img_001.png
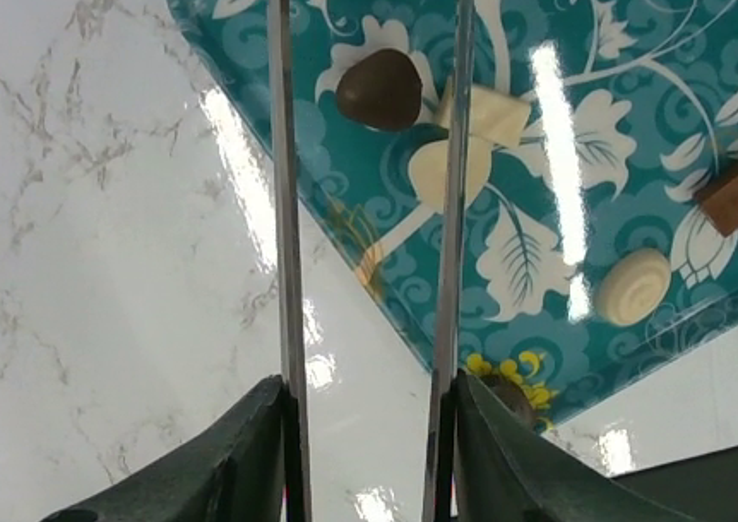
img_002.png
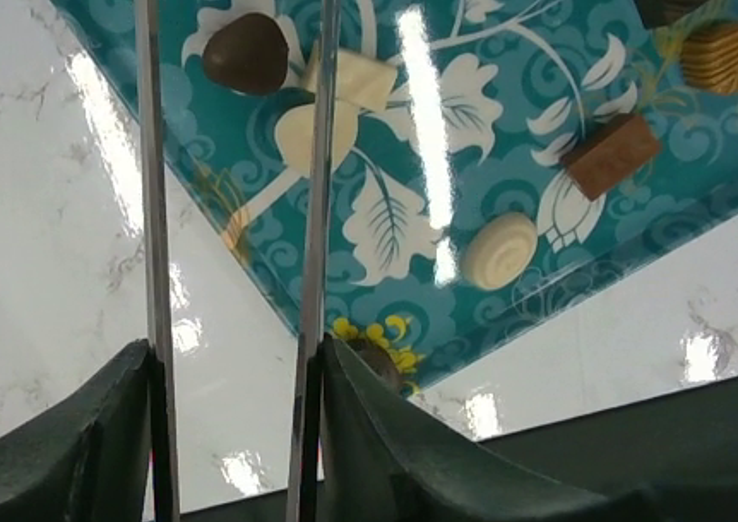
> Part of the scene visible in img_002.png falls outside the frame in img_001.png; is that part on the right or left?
right
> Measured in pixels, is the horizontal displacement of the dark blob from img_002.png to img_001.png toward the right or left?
right
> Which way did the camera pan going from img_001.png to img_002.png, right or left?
right
